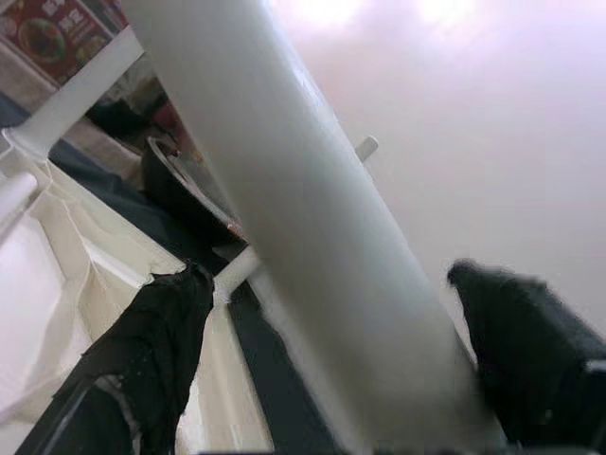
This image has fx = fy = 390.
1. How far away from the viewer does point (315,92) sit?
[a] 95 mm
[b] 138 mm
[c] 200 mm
[a]
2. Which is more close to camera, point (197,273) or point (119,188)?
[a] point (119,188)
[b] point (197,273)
[b]
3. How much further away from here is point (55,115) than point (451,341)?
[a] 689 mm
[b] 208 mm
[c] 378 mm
[c]
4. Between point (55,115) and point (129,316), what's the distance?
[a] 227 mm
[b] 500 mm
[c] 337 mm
[b]
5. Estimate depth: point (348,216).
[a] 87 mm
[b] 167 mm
[a]
